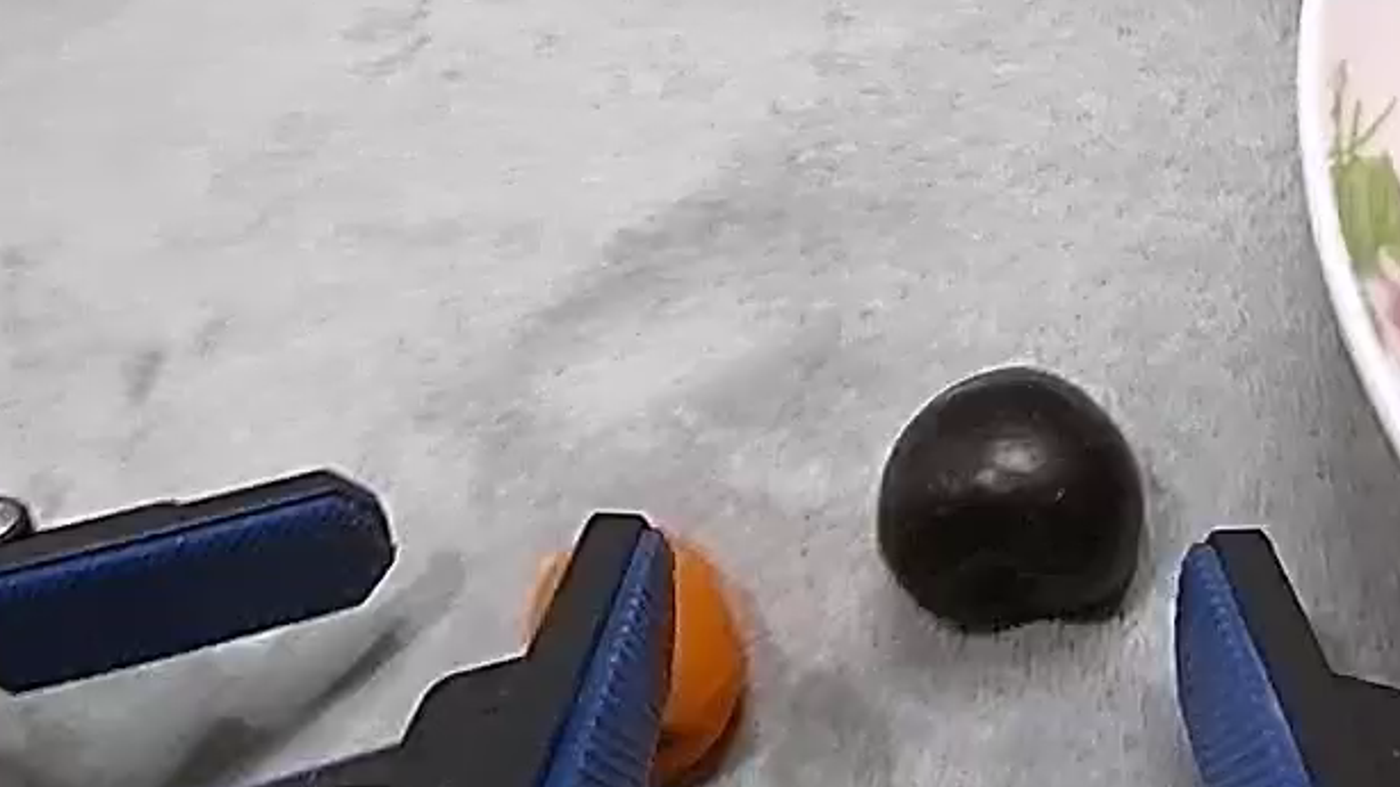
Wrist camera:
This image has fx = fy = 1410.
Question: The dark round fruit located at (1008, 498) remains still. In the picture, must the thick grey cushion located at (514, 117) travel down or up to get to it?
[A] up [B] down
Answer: B

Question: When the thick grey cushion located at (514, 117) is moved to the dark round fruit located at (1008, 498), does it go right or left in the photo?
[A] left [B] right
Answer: B

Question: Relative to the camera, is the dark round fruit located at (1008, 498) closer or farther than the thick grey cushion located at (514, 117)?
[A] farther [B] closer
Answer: B

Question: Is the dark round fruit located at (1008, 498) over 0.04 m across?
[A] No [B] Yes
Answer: A

